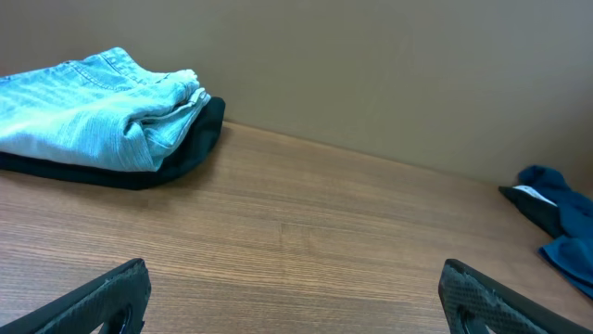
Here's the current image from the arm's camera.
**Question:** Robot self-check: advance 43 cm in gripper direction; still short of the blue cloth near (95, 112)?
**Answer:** nope

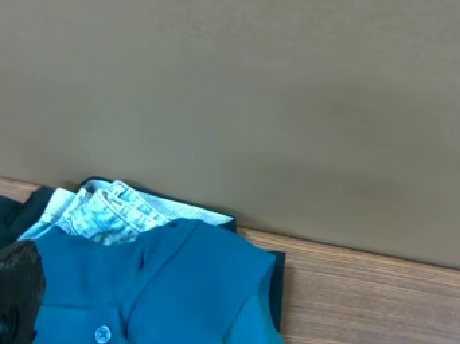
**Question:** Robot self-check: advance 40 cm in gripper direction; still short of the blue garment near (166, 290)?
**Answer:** nope

